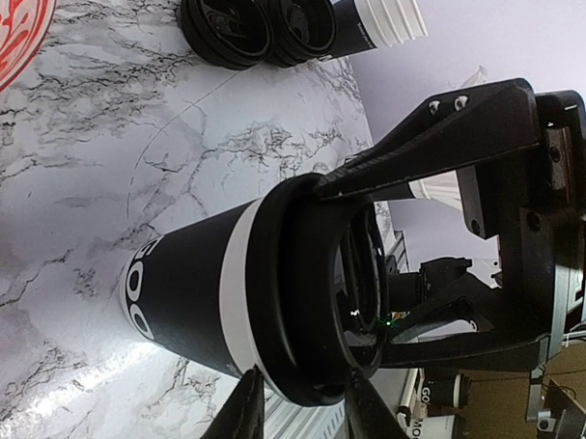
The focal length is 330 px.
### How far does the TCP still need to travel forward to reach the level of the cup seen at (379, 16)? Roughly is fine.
13 inches

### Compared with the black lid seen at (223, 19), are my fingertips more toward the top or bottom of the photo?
Bottom

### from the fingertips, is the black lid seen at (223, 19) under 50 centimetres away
Yes

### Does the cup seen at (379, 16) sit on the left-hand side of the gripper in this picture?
No

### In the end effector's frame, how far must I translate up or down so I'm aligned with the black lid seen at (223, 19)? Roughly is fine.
Up by 5 inches

